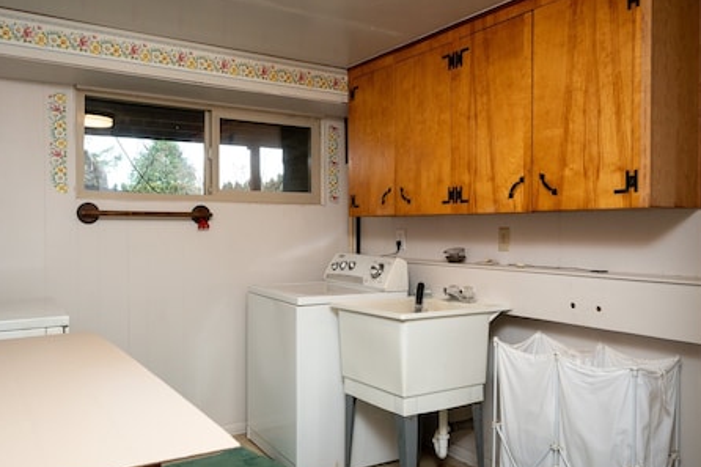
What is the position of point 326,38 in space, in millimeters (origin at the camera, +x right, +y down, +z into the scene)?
(-137, -1082, 3138)

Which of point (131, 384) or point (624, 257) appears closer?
point (131, 384)

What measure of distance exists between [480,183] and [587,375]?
102 centimetres

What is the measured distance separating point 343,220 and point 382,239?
0.34 metres

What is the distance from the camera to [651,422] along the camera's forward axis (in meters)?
2.17

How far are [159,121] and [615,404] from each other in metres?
2.89

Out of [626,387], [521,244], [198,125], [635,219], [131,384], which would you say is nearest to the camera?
[131,384]

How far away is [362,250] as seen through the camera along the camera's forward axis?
420cm

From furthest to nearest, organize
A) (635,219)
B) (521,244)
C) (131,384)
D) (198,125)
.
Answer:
1. (198,125)
2. (521,244)
3. (635,219)
4. (131,384)

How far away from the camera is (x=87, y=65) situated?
9.30 ft

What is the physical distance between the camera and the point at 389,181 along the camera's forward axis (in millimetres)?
3414

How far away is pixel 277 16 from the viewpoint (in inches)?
110

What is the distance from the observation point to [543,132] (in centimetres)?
249

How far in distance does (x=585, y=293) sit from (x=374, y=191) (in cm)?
144

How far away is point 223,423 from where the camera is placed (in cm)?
358

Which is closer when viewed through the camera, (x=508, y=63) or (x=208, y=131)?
(x=508, y=63)

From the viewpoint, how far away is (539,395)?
2424mm

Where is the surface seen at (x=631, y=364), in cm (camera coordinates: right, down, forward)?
(118, 55, 239)

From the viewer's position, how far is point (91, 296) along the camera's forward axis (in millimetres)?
3187

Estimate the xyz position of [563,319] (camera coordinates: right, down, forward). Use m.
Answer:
(0.98, 0.40, 2.63)

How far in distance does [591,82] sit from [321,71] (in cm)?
185

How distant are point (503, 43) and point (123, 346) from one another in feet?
8.68

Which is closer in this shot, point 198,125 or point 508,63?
point 508,63
